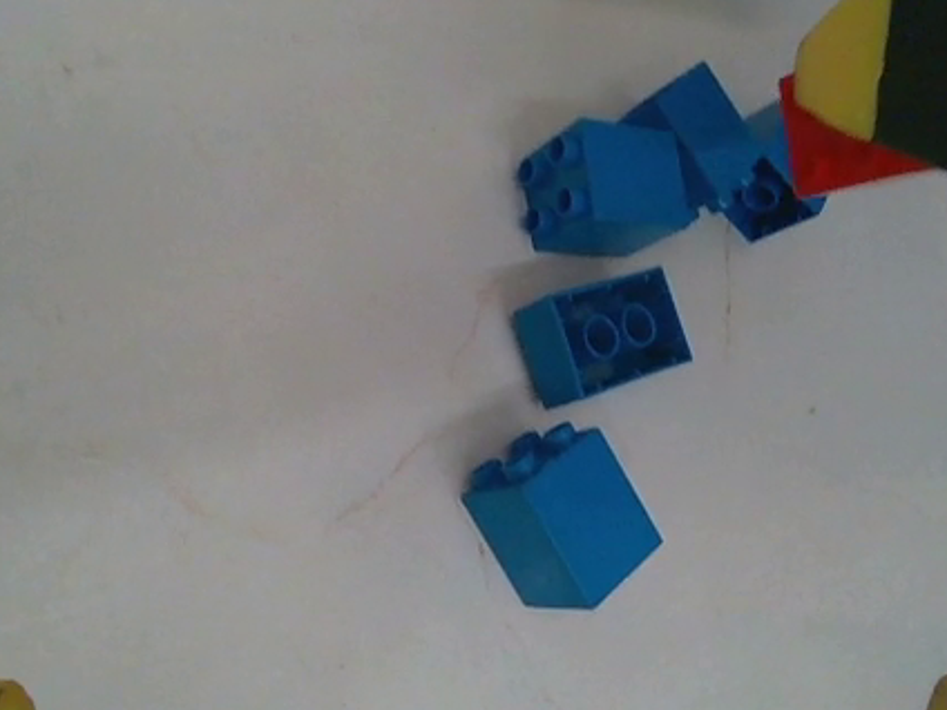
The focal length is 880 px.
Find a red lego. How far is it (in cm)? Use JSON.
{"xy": [827, 159], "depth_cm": 24.0}
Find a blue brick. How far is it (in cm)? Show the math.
Position in the image: (604, 188)
Opposite edges: (527, 208), (680, 166)
Apparent size = sqrt((680 - 527)**2 + (208 - 166)**2) = 159 px
True size ~ 4.9 cm
Depth = focal length * true size / apparent size = 880 * 4.9 / 159 = 27.1 cm
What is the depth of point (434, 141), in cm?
26.7
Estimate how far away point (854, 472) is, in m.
0.342
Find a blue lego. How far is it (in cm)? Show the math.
Position in the image: (559, 512)
Opposite edges: (498, 558), (627, 481)
Apparent size = sqrt((627 - 498)**2 + (558 - 481)**2) = 150 px
True size ~ 4.2 cm
Depth = focal length * true size / apparent size = 880 * 4.2 / 150 = 24.6 cm
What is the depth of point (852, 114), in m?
0.188
